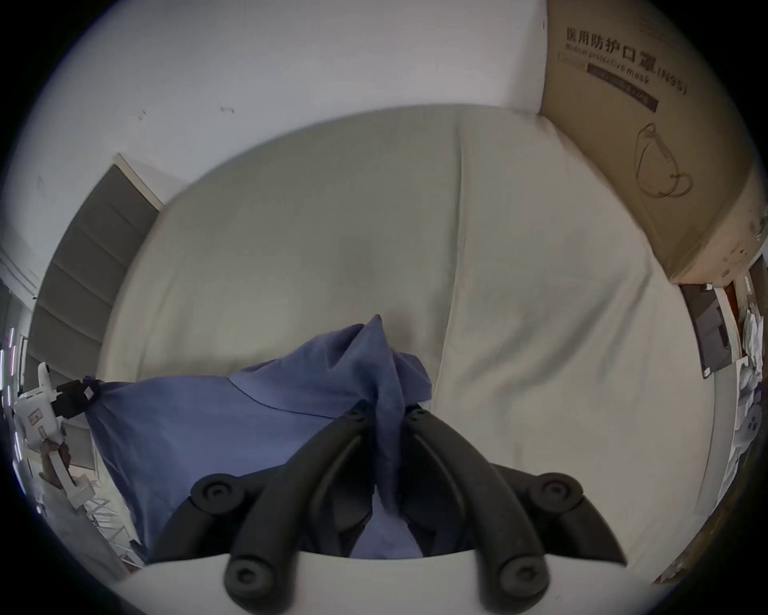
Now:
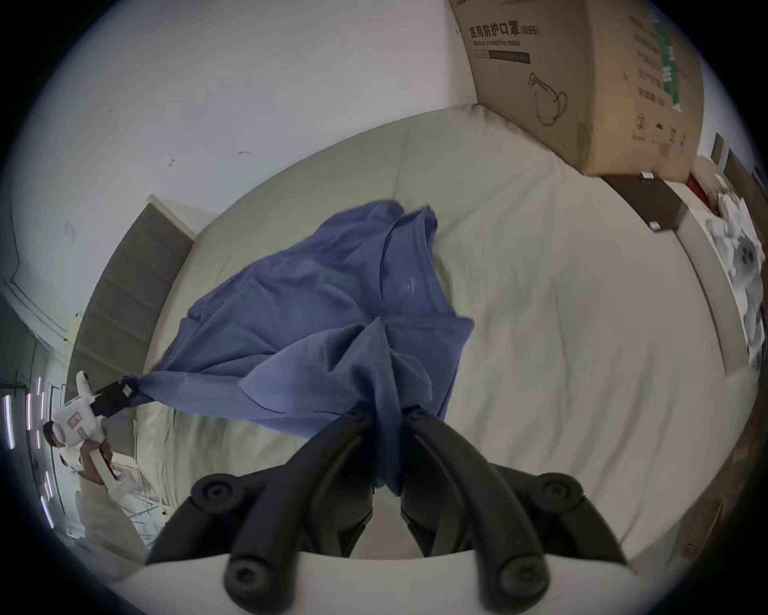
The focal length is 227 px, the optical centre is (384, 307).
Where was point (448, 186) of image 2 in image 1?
[541, 264]
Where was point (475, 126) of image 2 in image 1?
[553, 153]
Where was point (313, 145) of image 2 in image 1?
[320, 114]
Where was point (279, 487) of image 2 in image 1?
on the gripper
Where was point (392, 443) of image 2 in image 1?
on the gripper
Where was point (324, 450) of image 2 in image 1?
on the gripper
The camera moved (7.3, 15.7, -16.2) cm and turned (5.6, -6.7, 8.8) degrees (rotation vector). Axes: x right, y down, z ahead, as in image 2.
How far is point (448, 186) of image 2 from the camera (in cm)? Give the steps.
Same point in image 1: (541, 264)
Lens distortion: too large to triangulate
Estimated depth ≈ 35.1 cm
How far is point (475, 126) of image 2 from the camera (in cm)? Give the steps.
Same point in image 1: (553, 153)
Lens distortion: too large to triangulate
Estimated depth ≈ 45.1 cm
